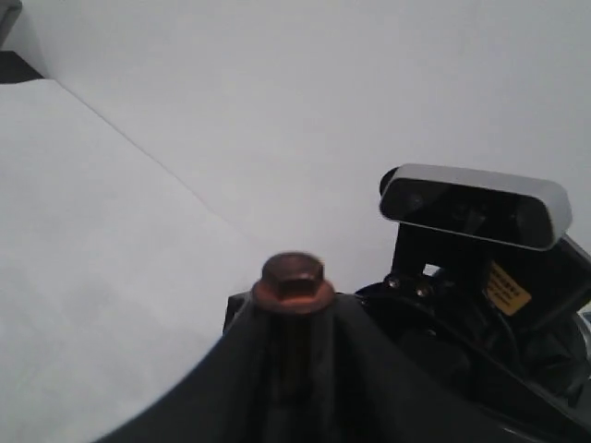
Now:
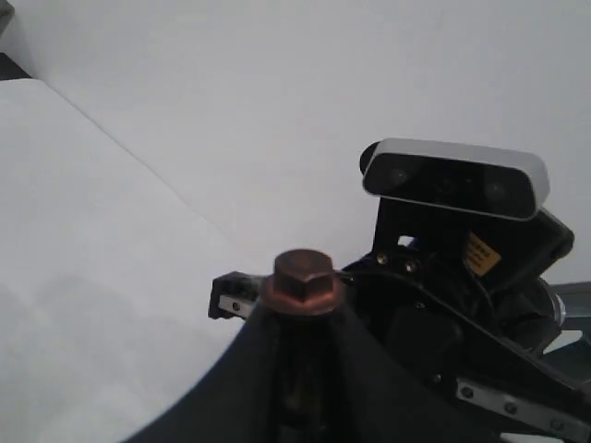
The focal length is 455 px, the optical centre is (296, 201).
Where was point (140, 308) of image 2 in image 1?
[168, 326]
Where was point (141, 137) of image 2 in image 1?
[159, 137]
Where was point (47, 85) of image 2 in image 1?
[59, 84]
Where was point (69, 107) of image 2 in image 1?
[83, 107]
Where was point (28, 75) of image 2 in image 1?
[39, 73]
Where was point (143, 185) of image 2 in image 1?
[162, 189]
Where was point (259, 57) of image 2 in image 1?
[282, 55]
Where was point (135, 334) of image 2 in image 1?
[165, 355]
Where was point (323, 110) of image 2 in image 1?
[350, 111]
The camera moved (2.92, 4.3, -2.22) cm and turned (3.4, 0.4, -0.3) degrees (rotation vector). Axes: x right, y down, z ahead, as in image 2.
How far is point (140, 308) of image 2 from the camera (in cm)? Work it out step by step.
Match in image 1: (168, 326)
Lens distortion: small
With the camera's turn undone = (168, 326) rotated by (-3.4, -0.4, 0.3) degrees = (161, 355)
Disparity in y = 355 - 308 = 47 px
Pixels from centre = 355 - 201 = 154 px
Depth = (focal length · move down - pixels from centre · move ahead) / disparity = (455 · 4.3 - 154 · (-2.22)) / 47 = (1956.5 - (-341.88)) / 47 = 2298.38 / 47 = 48.9 cm
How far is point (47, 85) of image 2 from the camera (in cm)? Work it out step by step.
Match in image 1: (59, 84)
Lens distortion: small
With the camera's turn undone = (59, 84) rotated by (-3.4, -0.4, 0.3) degrees = (59, 111)
Disparity in y = 111 - 85 = 26 px
Pixels from centre = 111 - 201 = -90 px
Depth = (focal length · move down - pixels from centre · move ahead) / disparity = (455 · 4.3 - (-90) · (-2.22)) / 26 = (1956.5 - 199.8) / 26 = 1756.7 / 26 = 67.6 cm
